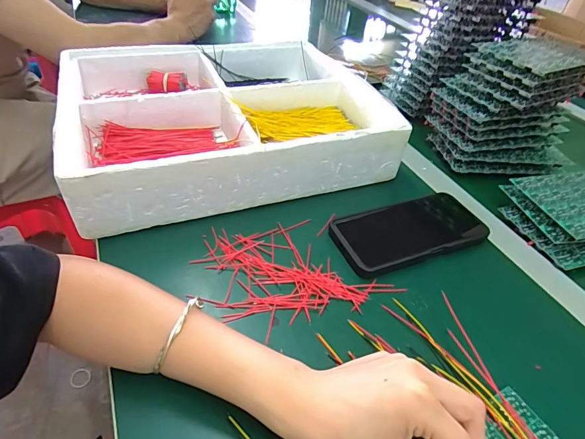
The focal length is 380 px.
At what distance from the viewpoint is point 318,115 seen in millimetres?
543

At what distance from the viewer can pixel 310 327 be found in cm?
32.5

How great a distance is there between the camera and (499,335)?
334mm

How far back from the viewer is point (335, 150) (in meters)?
0.425

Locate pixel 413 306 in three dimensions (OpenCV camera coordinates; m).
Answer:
(0.113, 0.081, 0.354)

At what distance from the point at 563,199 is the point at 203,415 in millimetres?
449

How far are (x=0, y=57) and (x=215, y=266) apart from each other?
0.648 m

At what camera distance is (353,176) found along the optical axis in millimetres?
466

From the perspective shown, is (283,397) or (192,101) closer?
(283,397)

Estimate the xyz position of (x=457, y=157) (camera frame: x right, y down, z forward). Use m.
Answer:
(0.228, -0.086, 0.526)

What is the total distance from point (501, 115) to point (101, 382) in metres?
1.103

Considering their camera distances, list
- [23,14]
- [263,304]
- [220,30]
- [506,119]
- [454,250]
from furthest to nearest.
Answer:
1. [220,30]
2. [23,14]
3. [506,119]
4. [454,250]
5. [263,304]

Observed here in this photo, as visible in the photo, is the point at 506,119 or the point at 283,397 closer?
the point at 283,397

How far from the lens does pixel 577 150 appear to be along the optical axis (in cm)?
90.1

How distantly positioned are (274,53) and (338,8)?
94.2cm

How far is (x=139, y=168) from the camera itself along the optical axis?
13.85 inches

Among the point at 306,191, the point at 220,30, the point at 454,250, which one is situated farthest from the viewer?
the point at 220,30

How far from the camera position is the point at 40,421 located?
3.073 feet

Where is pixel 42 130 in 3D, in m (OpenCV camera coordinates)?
(-0.529, -0.187, 0.803)

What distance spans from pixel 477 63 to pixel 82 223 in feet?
1.679

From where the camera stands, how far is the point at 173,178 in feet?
1.212

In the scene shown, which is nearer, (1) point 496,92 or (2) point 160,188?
(2) point 160,188

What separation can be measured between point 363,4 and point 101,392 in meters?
1.482
